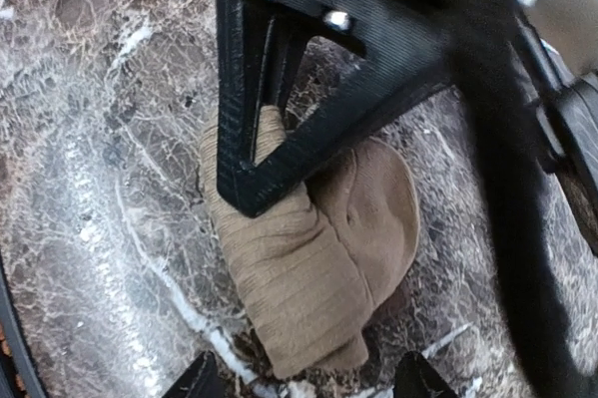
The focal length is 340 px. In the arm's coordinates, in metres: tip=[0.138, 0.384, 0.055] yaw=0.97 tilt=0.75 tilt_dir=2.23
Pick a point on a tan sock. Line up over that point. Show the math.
Tan sock: pixel (313, 264)
Where the gripper would land: (293, 340)
Offset right in the image ≈ 0.006 m
Offset up in the image ≈ 0.023 m
Image right, in the arm's axes = (cos(yaw), sin(yaw)) = (cos(0.97), sin(0.97)) = (0.565, 0.825)
Image up, in the arm's axes = (-sin(yaw), cos(yaw)) = (-0.825, 0.565)
Move = offset right × image right + offset up × image up = 0.006 × (0.565, 0.825) + 0.023 × (-0.825, 0.565) = (-0.016, 0.018) m
Target = tip + move = (0.138, 0.384) + (-0.016, 0.018) = (0.122, 0.402) m
Length of the move = √((-0.016)² + 0.018²) = 0.024 m
Already lined up (within 0.02 m)? 0.024 ≥ 0.02, so no
